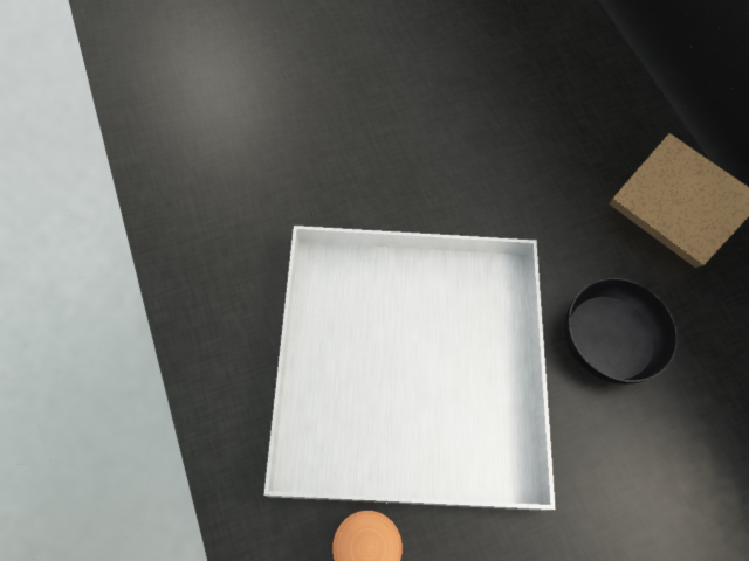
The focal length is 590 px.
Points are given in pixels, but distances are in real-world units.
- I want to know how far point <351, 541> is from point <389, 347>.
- 0.216 metres
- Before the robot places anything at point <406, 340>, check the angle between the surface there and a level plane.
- 0°
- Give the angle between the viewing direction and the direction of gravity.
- 23°
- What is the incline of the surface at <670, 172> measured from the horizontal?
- 27°
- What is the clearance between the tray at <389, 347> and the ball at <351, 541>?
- 0.010 metres
